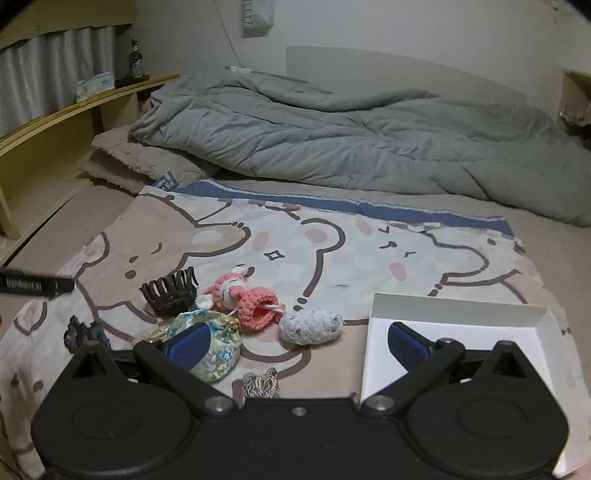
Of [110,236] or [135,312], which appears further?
[110,236]

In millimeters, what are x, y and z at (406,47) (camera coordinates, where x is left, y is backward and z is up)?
(-449, -862, 896)

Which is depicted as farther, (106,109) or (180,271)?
(106,109)

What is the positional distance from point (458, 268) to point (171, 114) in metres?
0.82

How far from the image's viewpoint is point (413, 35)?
81.9 cm

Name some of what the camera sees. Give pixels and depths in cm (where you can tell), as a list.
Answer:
- bear blanket [332, 251]: 49.6 cm
- empty white box [458, 332]

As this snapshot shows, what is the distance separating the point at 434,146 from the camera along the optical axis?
694 millimetres

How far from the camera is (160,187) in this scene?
67.0 centimetres

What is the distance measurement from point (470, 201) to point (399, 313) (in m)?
0.52

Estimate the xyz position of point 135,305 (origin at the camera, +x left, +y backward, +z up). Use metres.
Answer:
(0.275, -0.388, -0.081)

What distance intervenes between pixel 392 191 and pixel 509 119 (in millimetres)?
687

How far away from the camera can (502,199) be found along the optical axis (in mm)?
669

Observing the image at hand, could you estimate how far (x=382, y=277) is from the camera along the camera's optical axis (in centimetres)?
44.8

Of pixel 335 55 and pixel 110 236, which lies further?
pixel 335 55

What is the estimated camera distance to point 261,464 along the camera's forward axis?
3.9 cm

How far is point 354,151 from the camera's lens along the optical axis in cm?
71.8

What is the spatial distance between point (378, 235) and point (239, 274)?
0.29 metres

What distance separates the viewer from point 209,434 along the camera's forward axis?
4.5cm
